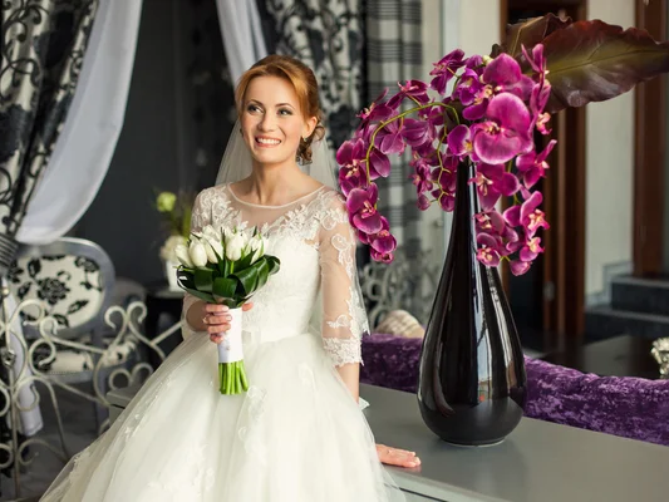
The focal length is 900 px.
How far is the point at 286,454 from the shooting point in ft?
5.52

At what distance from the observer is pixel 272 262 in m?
1.78

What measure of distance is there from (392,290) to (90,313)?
5.75ft

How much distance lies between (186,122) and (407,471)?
5.58 m

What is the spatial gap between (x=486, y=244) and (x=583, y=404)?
2.31 feet

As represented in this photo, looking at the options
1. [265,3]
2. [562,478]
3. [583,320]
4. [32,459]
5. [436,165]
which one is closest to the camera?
[562,478]

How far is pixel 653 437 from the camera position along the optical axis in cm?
206

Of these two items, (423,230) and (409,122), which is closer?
(409,122)

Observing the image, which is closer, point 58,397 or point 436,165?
point 436,165

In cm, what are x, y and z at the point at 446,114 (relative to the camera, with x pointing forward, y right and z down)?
(172, 21, -26)

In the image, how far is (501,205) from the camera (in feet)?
20.4

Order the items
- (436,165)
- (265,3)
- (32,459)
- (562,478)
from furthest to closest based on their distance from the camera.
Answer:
(265,3)
(32,459)
(436,165)
(562,478)

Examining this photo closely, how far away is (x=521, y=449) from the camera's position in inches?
69.2

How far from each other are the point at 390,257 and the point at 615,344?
123 inches

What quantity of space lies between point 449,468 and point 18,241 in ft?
8.51

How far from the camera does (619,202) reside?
23.5ft

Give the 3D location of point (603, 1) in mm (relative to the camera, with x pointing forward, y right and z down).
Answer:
(6872, 2049, -1901)

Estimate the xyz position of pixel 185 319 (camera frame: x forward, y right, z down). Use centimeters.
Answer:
(208, -34, 16)

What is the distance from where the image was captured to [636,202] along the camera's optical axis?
7215 millimetres

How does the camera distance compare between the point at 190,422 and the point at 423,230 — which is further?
the point at 423,230

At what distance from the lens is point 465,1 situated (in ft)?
18.6

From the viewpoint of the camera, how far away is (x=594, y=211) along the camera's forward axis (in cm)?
699

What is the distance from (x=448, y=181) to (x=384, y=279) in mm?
3263
